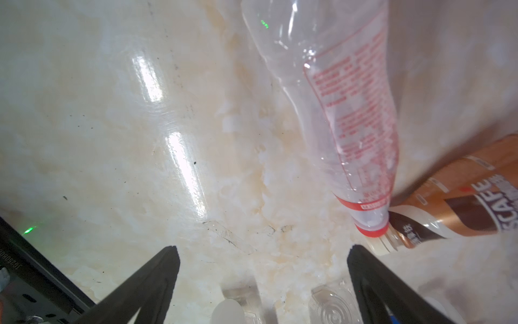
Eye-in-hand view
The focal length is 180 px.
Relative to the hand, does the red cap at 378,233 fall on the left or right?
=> Right.
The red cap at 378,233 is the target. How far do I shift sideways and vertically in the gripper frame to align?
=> 109 millimetres to the right, 47 millimetres down.
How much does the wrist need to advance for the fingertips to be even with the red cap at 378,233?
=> 55 millimetres.
